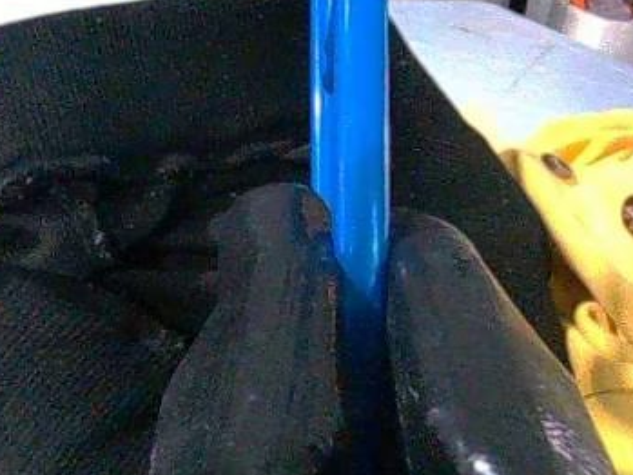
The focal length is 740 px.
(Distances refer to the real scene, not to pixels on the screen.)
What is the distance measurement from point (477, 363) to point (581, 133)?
8.76 inches

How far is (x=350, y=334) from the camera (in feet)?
0.266

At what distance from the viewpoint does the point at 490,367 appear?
6.6 cm

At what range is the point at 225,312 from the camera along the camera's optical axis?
0.072 m

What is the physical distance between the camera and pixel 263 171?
0.522ft

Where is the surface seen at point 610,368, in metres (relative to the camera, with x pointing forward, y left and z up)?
(0.165, -0.064, -0.029)

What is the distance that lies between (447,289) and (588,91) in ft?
1.997

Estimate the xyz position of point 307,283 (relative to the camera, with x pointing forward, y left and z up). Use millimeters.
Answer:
(74, 1, -5)

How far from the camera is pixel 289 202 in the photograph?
0.288 ft

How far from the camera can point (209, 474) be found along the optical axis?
58 mm

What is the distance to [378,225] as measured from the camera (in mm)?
85

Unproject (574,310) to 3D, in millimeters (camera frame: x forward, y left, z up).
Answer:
(189, -65, -18)

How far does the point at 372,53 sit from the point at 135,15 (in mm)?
72

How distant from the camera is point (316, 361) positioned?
6.5 centimetres

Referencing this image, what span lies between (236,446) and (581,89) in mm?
633

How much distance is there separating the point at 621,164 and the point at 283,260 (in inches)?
6.95

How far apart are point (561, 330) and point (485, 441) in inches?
5.09

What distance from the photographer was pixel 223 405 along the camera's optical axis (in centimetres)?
6.3
